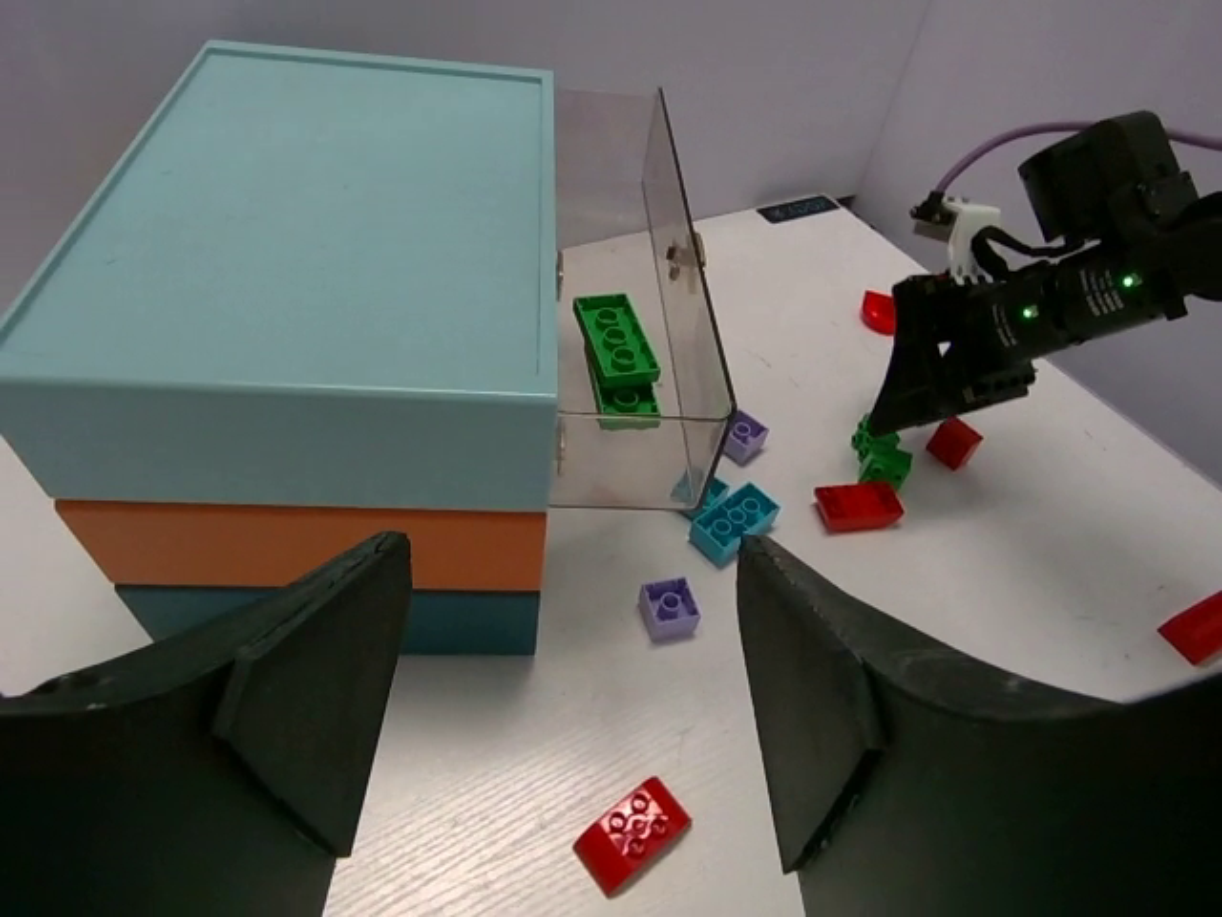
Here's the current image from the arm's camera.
line length the red lego near [638, 830] to the green lego near [625, 363] (centimetres): 25.1
distance camera to the green lego near [625, 363] (centimetres): 40.0
true width of the red lego near [638, 830] (centimetres): 3.4
the red lego near [638, 830] size along longest axis (centimetres): 5.9
the red lego near [638, 830] z distance from camera (centimetres): 40.4
